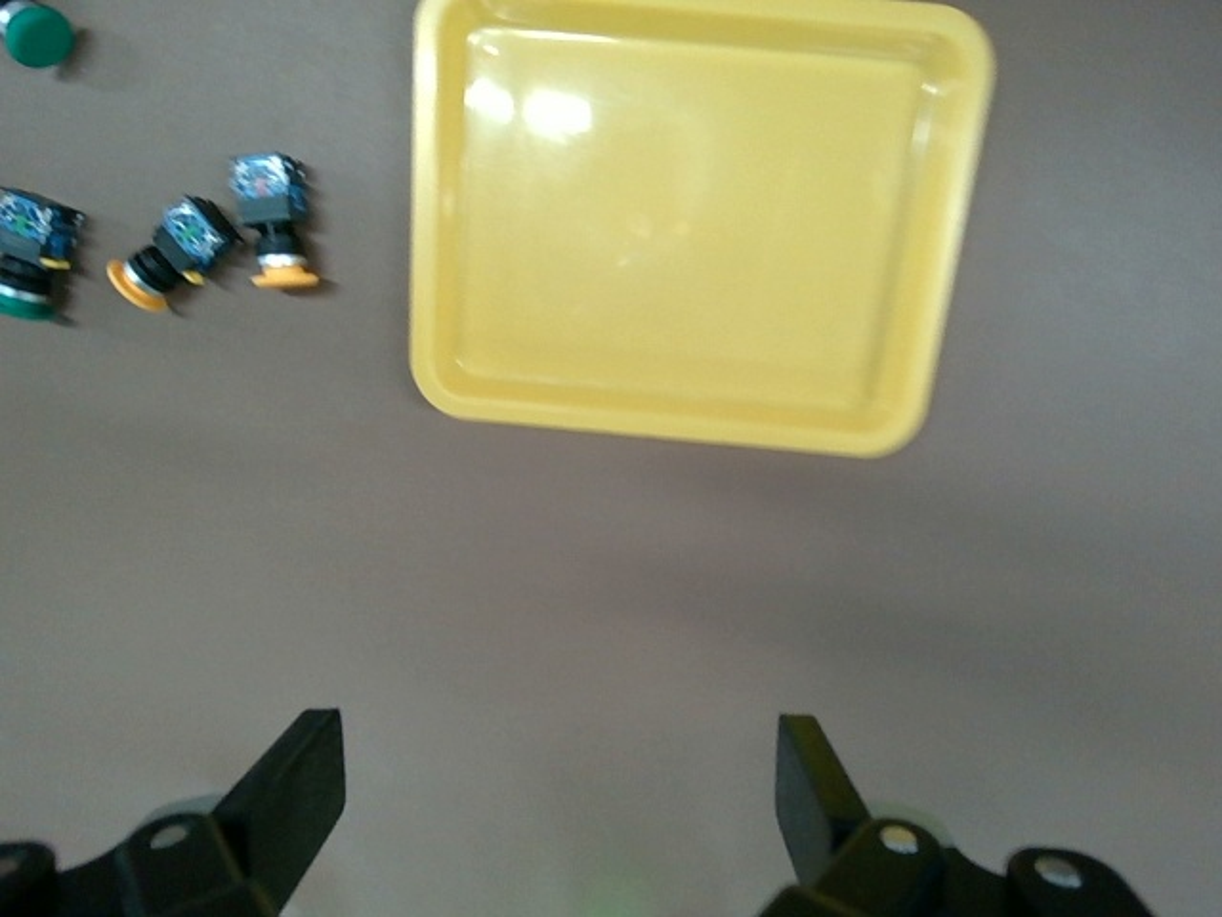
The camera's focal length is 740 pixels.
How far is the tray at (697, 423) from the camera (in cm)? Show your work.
True span ≈ 34.0 cm
Opposite edges: (412, 221), (964, 230)
Span in the image = √((964 − 412)² + (230 − 221)²) = 552 px
Distance from the camera = focal length × true span / span in the image = 740 × 34.0 / 552 = 45.6 cm
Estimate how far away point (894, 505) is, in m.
0.521
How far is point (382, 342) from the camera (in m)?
0.507
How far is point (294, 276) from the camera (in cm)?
47.4
